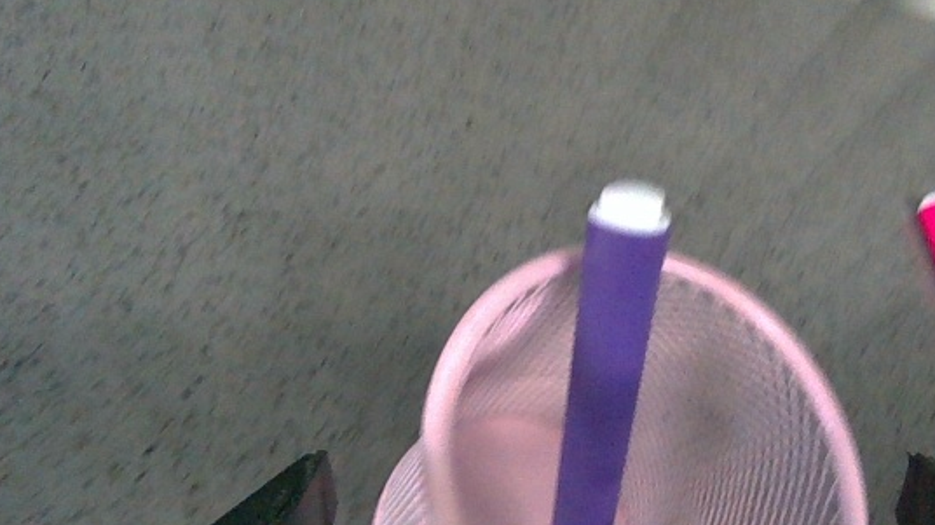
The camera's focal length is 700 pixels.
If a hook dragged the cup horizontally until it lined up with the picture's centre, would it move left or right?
Left.
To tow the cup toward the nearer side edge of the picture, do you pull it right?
Yes.
